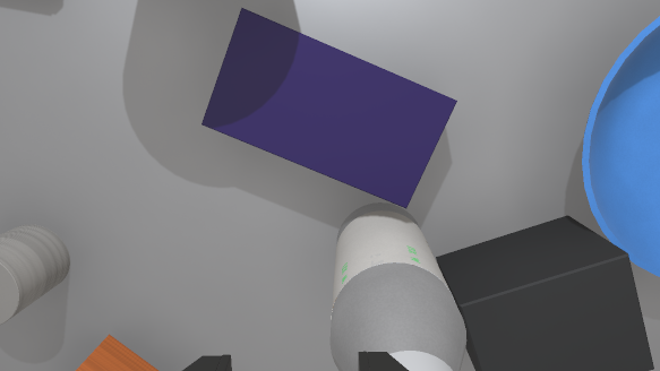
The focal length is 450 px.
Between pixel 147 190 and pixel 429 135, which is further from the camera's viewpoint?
pixel 147 190

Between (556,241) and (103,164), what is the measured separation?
233 millimetres

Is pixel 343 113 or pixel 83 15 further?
pixel 83 15

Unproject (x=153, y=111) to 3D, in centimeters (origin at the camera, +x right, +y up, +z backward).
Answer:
(-9.1, 3.8, -23.3)

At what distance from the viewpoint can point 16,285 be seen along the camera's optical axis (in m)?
0.214

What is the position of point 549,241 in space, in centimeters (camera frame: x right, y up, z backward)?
(10.7, -2.7, -21.7)

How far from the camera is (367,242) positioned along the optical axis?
0.188 metres

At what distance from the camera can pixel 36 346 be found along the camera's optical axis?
0.881 feet

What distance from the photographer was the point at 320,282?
0.827ft

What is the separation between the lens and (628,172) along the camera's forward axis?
22.7cm

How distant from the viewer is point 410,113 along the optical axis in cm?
19.2

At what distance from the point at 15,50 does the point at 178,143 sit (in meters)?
0.091

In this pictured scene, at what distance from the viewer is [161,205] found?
0.245 m

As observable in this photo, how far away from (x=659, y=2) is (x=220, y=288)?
0.874 ft

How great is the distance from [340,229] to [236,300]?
0.241ft

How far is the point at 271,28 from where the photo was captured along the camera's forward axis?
7.31 inches

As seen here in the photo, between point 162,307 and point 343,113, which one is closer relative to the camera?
point 343,113

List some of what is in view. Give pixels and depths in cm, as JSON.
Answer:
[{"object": "cylinder", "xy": [17, 272], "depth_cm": 21.7}, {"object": "box", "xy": [549, 307], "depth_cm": 19.1}, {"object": "bottle", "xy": [393, 298], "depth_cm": 14.4}, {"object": "block", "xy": [326, 109], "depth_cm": 19.3}]
